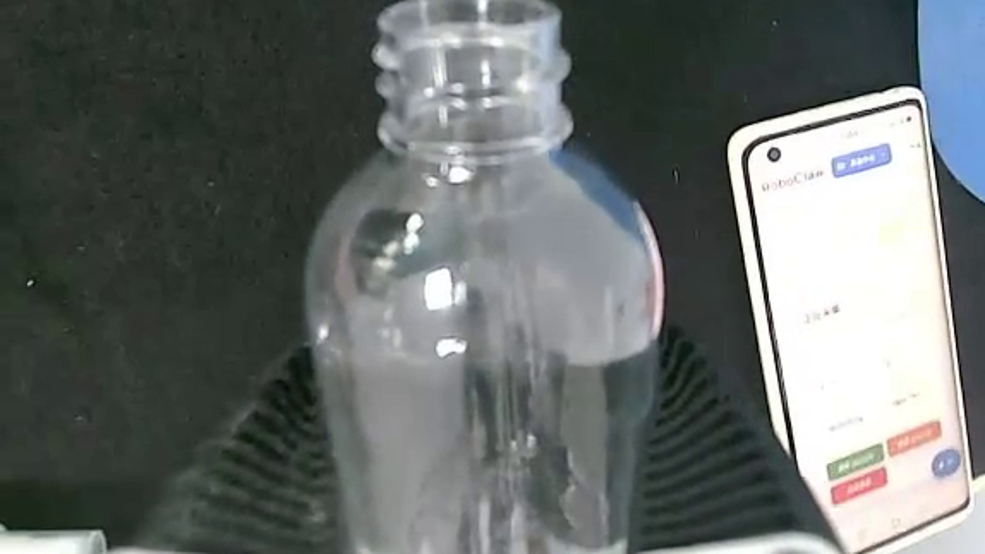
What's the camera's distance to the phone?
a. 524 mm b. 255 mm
b.

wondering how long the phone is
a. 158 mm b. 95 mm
a.

